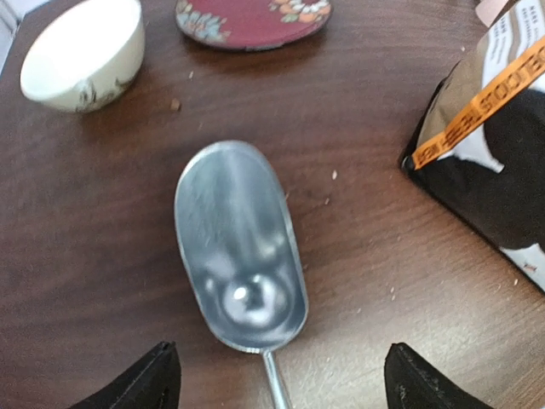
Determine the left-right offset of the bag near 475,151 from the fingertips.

Around 11.2 cm to the right.

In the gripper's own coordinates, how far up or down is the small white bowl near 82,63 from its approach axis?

The up/down move of the end effector in its own frame that lines it up with the small white bowl near 82,63 is 12.9 cm up.

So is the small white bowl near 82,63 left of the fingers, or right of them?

Left, as far as I can tell.

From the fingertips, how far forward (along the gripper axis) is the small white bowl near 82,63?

Roughly 15.7 cm.

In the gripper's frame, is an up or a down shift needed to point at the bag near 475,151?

In gripper coordinates, pointing straight at the bag near 475,151 requires the gripper to move up.

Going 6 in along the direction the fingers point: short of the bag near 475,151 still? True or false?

false

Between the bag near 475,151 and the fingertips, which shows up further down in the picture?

In the picture, the fingertips appear further down.

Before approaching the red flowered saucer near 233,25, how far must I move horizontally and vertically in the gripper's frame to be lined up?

Shift 4.8 cm to the left and 15.6 cm up.

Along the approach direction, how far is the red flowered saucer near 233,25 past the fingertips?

Approximately 22.6 cm.

